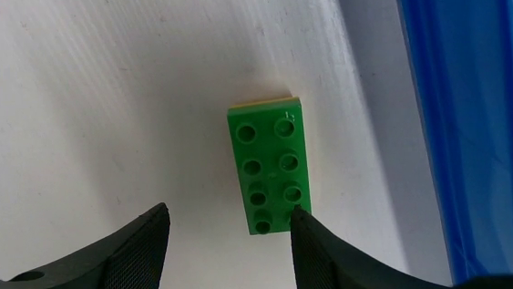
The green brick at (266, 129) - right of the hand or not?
Yes.
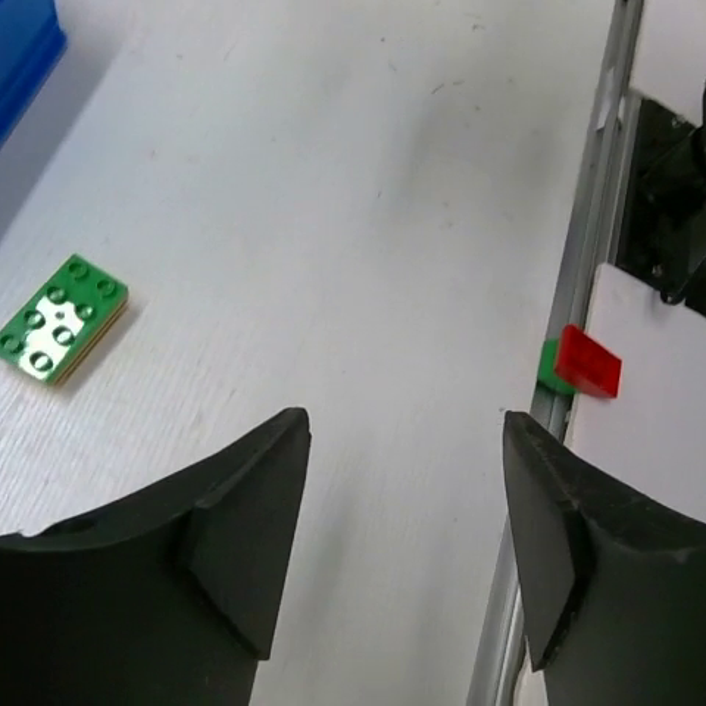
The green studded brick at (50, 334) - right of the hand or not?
No.
